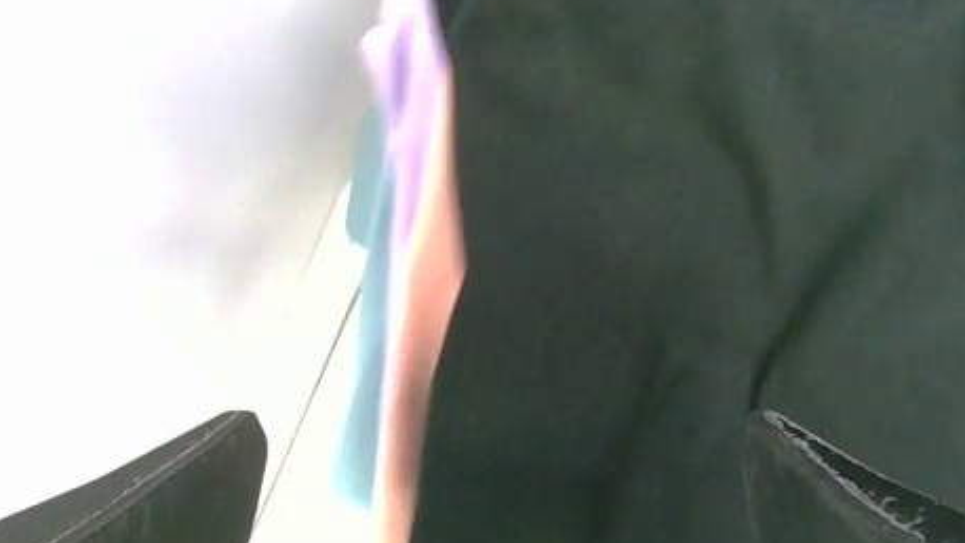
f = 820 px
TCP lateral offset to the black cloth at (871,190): Right 8.6 centimetres.
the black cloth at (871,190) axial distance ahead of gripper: 6.6 centimetres.
